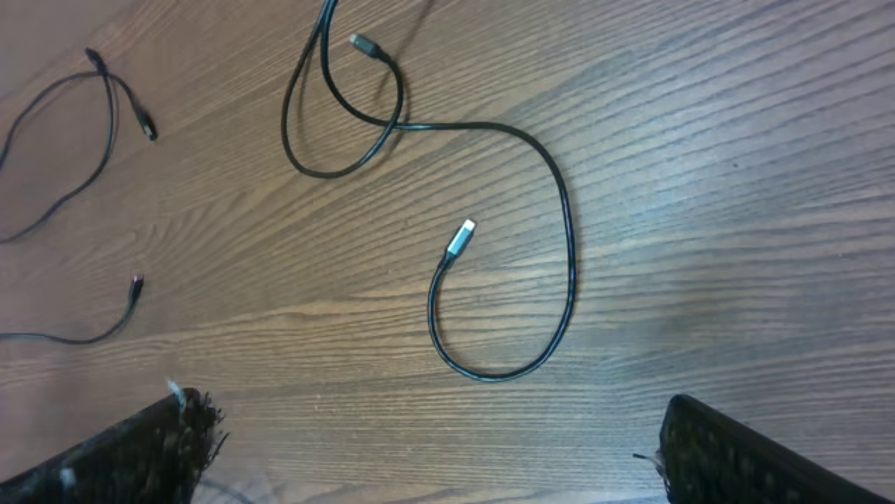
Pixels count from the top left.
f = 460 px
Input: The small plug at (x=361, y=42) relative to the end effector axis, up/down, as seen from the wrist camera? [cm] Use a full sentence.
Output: In tool coordinates, the vertical delta from the gripper's pointing axis to the small plug at (x=361, y=42) is 7.2cm up.
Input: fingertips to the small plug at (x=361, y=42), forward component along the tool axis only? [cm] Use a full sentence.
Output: The along-axis distance from the fingertips to the small plug at (x=361, y=42) works out to 33.4cm.
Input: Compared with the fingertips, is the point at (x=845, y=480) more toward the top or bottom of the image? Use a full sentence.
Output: The point at (x=845, y=480) is closer to the bottom edge than the fingertips.
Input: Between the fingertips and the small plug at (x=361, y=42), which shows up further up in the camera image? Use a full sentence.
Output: The small plug at (x=361, y=42) is further up in the camera image.
